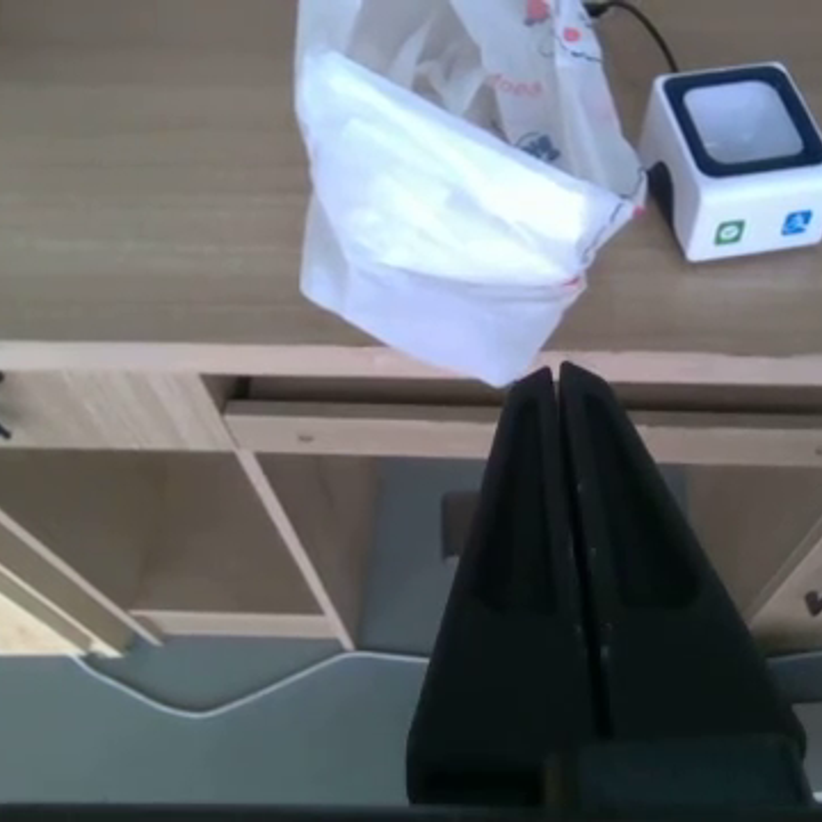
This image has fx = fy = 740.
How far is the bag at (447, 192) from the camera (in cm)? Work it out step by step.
Actual size ≈ 17.0 cm
Opposite edges: (313, 192), (642, 192)
Apparent size = 642 - 313 = 329 px
Distance from the camera = focal length × actual size / apparent size = 740 × 17.0 / 329 = 38.2 cm
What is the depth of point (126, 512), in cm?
96.4
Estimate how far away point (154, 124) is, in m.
0.578
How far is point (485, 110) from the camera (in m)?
0.524
